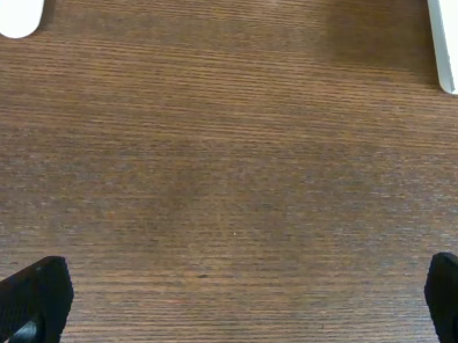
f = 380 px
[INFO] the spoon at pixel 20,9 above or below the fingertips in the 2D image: above
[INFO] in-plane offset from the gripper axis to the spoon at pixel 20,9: left by 12 cm and up by 5 cm
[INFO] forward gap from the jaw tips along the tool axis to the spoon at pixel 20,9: 13 cm
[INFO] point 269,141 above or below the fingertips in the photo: above
